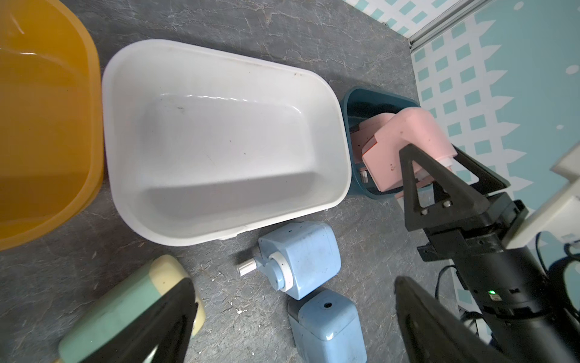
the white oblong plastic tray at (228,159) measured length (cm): 24.6
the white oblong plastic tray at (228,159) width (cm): 16.2
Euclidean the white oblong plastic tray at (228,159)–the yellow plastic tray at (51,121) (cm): 15.0
